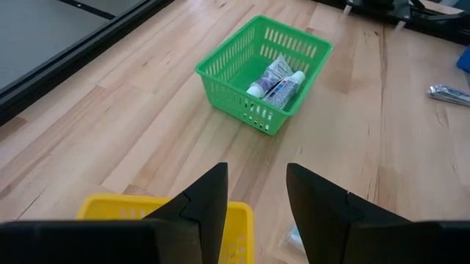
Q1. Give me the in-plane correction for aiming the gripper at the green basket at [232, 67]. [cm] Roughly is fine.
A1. 2 centimeters to the left and 3 centimeters up, then it's aligned.

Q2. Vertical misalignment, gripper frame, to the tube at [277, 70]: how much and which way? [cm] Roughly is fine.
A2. Go 3 centimeters up.

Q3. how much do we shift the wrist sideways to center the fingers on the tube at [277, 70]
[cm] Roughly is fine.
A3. It's 4 centimeters to the right.

